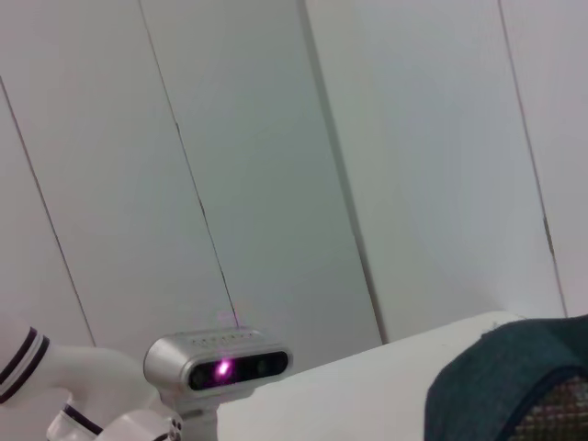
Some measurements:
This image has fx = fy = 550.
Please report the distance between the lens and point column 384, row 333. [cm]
155

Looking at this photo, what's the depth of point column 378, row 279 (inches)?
57

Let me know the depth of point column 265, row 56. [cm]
146

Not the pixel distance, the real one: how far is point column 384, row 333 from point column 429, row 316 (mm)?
473

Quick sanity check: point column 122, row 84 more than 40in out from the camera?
yes

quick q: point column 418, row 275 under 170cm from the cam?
yes

